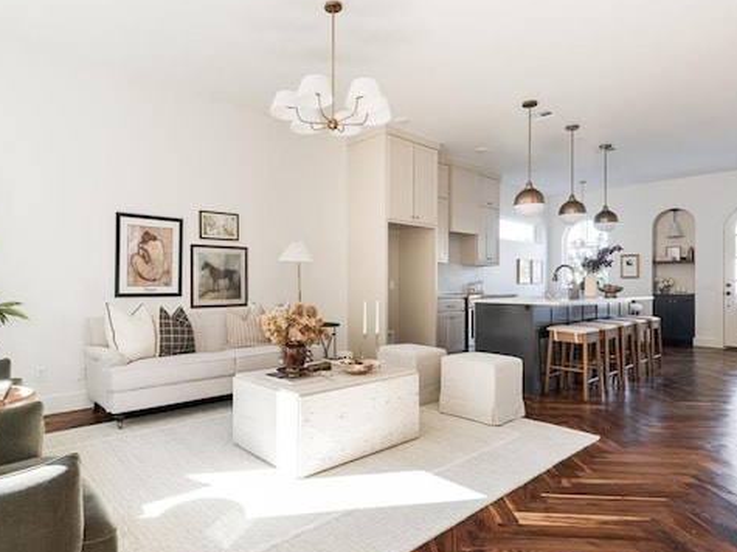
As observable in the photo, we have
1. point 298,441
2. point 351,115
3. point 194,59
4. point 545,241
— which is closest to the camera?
point 298,441

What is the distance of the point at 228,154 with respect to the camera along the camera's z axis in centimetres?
504

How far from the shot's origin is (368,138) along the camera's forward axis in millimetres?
5917

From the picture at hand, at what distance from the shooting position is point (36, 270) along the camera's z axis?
371 centimetres

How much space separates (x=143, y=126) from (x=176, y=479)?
11.2ft

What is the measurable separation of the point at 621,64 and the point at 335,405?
12.7ft

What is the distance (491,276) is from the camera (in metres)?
8.99

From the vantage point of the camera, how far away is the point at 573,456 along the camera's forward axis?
3.15 metres

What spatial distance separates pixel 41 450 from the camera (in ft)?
6.16

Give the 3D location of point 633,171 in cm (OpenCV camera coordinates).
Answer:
(447, -178, 842)

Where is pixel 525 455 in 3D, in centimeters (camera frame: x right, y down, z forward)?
(101, 117, 312)

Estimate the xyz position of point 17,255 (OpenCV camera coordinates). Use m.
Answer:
(-2.92, -0.18, 3.61)

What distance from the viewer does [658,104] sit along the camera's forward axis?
5.34 meters

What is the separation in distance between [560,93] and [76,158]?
471 cm

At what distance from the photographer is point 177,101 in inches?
182

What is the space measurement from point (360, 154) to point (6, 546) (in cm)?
552

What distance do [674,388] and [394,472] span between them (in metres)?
3.94

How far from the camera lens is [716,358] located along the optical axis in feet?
23.9

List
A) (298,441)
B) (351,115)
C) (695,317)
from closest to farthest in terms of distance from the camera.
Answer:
(298,441) < (351,115) < (695,317)

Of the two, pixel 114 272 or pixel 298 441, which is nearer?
pixel 298 441

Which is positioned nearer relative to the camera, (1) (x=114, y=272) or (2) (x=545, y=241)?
(1) (x=114, y=272)

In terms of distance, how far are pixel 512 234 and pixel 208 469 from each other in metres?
8.26
